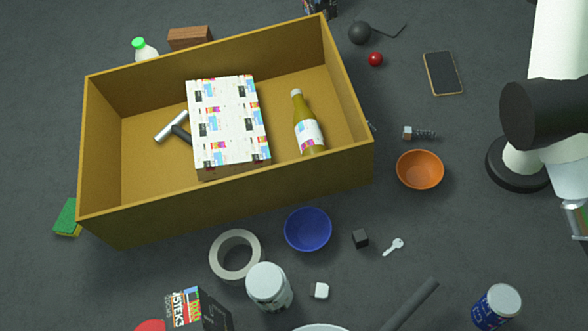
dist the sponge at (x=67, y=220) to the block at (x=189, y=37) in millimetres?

597

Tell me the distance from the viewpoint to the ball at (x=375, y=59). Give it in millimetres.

1101

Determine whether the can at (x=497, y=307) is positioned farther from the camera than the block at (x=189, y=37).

No

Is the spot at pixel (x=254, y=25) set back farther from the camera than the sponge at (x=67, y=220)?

Yes

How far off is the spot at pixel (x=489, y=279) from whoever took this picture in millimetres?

811

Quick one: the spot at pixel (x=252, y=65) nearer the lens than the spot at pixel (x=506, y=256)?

No

